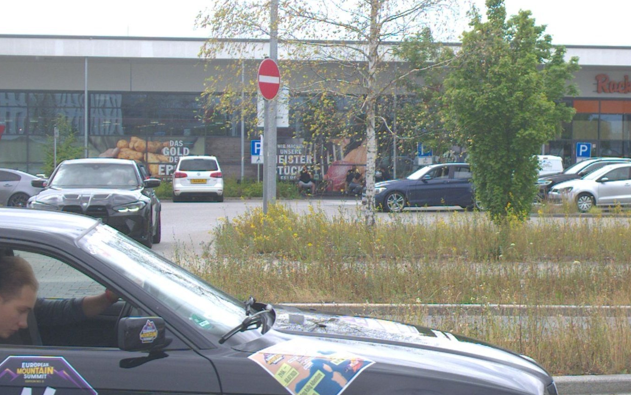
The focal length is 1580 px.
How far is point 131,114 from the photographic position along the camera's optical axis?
226 feet

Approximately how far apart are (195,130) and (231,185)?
467 inches

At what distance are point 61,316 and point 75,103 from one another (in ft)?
209

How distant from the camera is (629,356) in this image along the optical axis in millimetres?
10368

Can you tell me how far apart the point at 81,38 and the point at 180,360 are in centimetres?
5936

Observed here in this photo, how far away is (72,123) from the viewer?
68634mm

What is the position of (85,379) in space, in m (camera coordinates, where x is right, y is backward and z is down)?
(-0.82, -5.61, 0.64)

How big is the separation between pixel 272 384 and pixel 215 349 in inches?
12.2

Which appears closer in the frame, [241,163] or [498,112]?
[498,112]

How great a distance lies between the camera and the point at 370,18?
23008 millimetres

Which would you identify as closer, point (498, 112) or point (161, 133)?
point (498, 112)

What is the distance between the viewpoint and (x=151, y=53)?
64.5m

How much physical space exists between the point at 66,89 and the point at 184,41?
6923 mm

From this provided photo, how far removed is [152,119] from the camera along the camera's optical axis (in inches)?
2718

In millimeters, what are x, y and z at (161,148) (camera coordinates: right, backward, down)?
(-6730, -69118, -2115)

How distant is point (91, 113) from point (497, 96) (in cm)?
4157

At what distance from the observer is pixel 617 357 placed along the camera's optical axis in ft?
34.2

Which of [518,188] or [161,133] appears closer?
[518,188]

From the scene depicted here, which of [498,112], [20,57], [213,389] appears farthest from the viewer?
[20,57]

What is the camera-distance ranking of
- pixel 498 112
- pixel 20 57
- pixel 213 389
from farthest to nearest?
pixel 20 57 > pixel 498 112 > pixel 213 389

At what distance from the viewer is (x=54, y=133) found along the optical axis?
68.5 meters

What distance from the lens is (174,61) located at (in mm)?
67004

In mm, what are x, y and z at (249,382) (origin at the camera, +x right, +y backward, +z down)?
(-240, -5758, 671)
